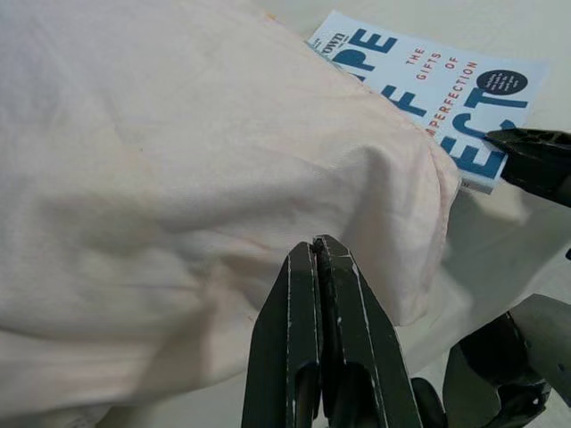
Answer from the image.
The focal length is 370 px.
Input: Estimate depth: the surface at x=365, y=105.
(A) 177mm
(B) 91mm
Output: A
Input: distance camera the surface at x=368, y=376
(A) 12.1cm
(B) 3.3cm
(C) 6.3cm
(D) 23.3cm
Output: C
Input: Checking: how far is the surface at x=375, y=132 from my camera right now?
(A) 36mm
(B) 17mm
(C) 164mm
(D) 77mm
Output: C
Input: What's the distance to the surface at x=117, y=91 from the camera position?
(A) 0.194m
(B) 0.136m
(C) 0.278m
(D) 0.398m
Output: B
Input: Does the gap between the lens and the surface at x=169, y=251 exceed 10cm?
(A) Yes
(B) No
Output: A
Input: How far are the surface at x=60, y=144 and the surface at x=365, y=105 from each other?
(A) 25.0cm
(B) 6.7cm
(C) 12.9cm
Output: C
